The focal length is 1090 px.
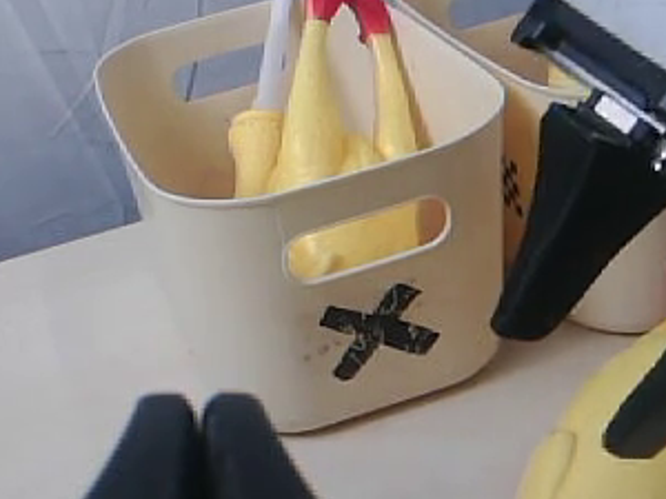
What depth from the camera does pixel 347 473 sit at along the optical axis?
53.0 centimetres

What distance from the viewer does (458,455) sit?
0.53 meters

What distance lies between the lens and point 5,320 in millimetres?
676

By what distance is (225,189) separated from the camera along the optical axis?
72.6 cm

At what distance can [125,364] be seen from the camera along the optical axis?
62.2cm

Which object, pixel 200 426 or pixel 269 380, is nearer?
pixel 200 426

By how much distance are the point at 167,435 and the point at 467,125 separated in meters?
0.47

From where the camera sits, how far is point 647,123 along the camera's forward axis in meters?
0.28

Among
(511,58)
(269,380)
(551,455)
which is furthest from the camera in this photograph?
(511,58)

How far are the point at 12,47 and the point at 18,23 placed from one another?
2.1 cm

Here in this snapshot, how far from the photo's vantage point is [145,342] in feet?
2.09

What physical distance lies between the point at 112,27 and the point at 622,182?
60.7 centimetres

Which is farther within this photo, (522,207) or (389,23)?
(389,23)

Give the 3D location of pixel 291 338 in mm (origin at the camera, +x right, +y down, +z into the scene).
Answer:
(-19, 41, 514)

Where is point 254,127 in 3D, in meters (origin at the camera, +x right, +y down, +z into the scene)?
(-0.046, -0.072, 0.639)

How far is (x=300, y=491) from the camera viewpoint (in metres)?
0.10

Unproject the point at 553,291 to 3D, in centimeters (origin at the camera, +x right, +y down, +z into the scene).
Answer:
(6.4, 1.2, 33.4)

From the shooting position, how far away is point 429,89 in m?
0.61

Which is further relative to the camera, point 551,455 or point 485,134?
point 485,134

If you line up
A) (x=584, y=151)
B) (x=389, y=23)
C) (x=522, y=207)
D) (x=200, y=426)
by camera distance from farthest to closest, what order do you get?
(x=389, y=23) → (x=522, y=207) → (x=584, y=151) → (x=200, y=426)

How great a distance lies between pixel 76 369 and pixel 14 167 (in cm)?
32.4

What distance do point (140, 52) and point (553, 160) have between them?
0.40m

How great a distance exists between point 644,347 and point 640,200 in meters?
0.18
